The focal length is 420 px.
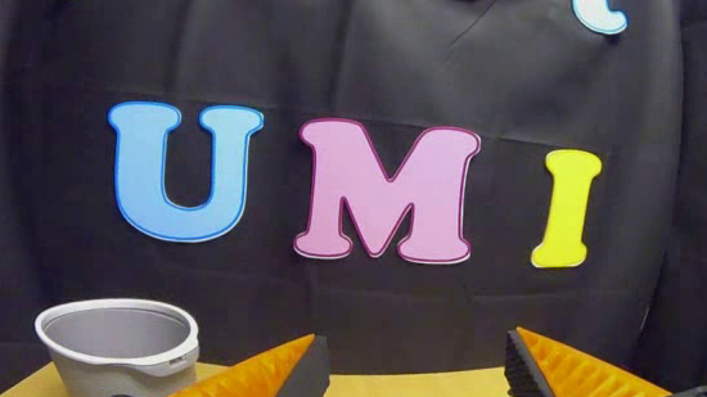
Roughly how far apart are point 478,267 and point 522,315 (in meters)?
0.154

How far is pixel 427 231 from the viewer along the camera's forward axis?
66.1 centimetres

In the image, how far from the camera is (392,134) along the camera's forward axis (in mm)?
636

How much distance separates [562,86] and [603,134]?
133 mm

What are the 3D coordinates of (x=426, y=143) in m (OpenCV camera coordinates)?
(0.115, -0.099, 0.640)

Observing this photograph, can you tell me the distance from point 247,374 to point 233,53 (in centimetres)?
60.6

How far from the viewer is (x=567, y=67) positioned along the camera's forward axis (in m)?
0.634

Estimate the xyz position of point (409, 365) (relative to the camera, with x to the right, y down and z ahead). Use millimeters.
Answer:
(93, 355, 704)

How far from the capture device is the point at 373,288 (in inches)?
26.69

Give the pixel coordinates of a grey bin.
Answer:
(120, 347)

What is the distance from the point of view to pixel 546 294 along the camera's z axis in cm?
69.8

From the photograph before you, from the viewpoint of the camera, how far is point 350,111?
62.8 cm

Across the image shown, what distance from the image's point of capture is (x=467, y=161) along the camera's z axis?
2.127 feet

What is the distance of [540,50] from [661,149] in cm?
35.1

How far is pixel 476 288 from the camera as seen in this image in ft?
2.256
